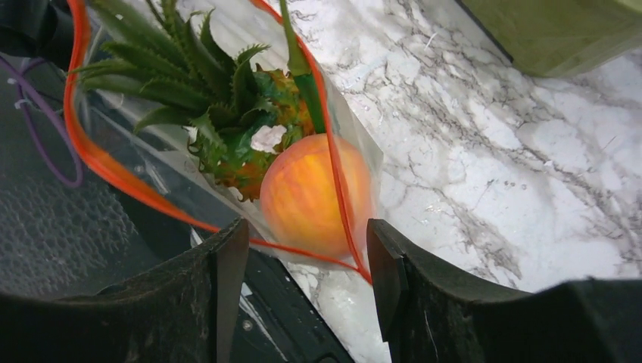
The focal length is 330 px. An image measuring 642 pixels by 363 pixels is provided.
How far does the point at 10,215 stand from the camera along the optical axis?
0.445 metres

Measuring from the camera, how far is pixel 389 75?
0.387m

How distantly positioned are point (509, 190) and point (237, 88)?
320mm

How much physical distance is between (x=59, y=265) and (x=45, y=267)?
22 mm

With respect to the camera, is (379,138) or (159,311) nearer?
(159,311)

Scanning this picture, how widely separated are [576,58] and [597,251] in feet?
0.681

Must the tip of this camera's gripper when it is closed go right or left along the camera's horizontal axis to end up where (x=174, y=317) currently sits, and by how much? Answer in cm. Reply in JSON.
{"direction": "left", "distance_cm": 2.7}

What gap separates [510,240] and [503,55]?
0.211 meters

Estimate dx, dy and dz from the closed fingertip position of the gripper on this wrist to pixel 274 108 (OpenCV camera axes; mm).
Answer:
(-23, -65, 53)

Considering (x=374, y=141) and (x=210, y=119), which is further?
(x=374, y=141)

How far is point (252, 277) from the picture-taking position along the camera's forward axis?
15.72 inches

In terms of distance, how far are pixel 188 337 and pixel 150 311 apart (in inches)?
0.89

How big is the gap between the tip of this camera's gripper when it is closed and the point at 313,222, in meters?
0.022

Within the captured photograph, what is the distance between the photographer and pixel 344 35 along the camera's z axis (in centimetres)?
39.6

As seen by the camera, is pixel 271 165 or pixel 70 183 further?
pixel 70 183

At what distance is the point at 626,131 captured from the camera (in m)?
0.352

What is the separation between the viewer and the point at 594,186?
35.4 centimetres

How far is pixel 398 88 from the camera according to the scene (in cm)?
38.5

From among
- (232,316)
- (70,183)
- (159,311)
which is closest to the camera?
(159,311)

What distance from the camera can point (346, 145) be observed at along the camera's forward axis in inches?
7.21

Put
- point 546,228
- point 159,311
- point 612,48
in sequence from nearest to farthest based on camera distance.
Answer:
point 159,311
point 612,48
point 546,228

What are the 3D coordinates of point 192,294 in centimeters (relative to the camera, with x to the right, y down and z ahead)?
(-3.4, 2.9, 8.4)

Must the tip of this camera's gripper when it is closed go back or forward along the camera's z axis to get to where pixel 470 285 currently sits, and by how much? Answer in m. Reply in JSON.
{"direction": "back", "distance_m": 0.077}

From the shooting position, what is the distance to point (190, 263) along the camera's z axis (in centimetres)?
9.2

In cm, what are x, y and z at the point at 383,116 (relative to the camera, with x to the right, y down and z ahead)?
(7.1, -7.9, 38.6)

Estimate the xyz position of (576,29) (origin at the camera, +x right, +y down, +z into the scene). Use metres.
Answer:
(0.199, -0.121, 0.256)

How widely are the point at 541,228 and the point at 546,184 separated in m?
0.050
